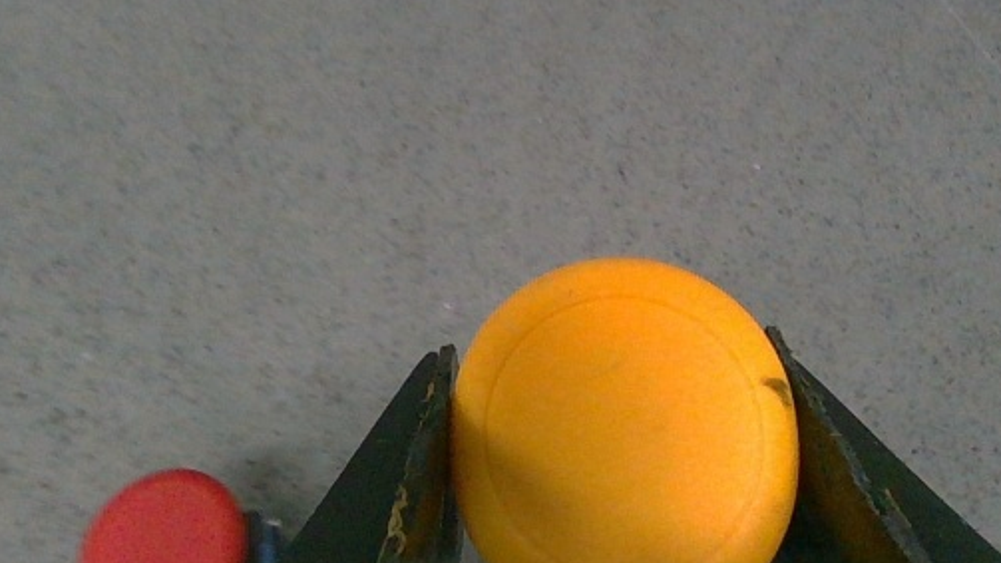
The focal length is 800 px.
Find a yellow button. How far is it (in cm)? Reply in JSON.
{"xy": [625, 454], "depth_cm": 8.1}
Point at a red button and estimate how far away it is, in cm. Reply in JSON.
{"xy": [166, 546], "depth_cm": 18.7}
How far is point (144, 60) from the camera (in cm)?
38.1
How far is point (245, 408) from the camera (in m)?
0.283
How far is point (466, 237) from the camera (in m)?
0.334
